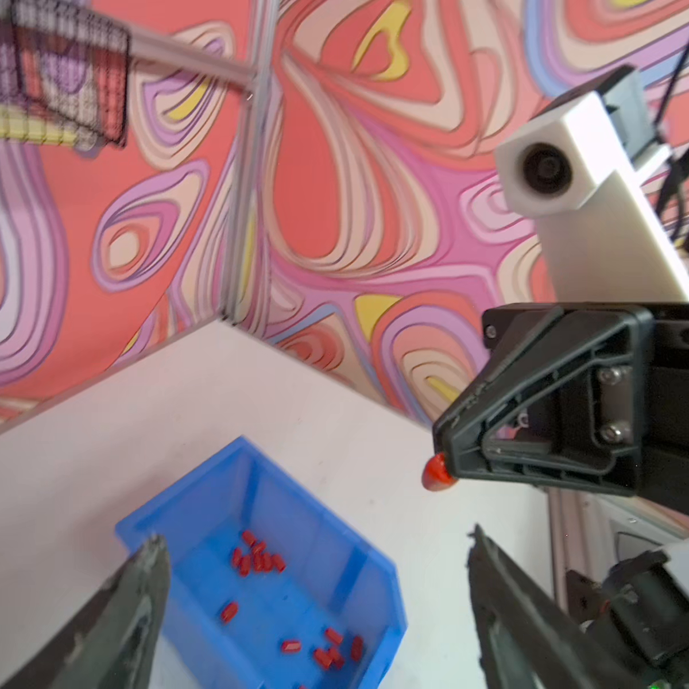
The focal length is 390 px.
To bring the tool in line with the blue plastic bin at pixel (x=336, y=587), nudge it right.
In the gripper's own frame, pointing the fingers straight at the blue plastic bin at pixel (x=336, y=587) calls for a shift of 0.9 inches right and 12.2 inches down.
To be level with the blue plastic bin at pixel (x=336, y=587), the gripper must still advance 7.3 inches.
